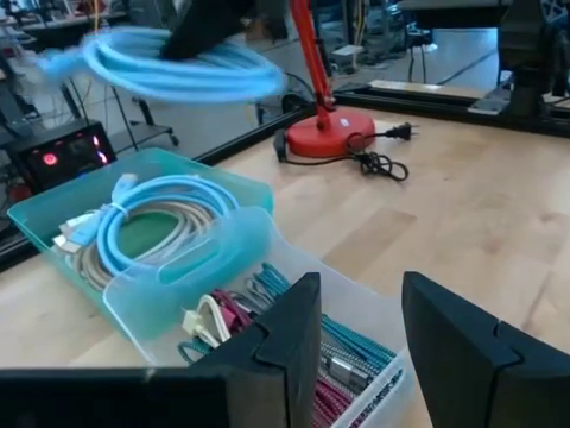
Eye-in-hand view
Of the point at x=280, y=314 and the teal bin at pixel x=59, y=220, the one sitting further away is the teal bin at pixel x=59, y=220.
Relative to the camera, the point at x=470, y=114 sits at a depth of 24.0 inches.
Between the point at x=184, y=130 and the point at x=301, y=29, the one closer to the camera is the point at x=301, y=29.
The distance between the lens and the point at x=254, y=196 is 16.2 inches.
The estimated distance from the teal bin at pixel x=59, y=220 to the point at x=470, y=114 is 24.3 inches.
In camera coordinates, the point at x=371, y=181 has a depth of 20.2 inches.
